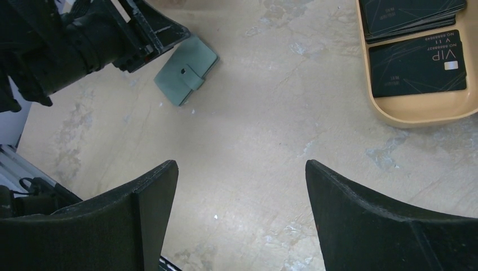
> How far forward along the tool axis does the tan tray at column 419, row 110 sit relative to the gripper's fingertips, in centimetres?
Around 11 cm to go.
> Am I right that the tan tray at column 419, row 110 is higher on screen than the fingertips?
Yes.
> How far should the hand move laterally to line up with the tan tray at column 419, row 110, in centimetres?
Something like 19 cm right.
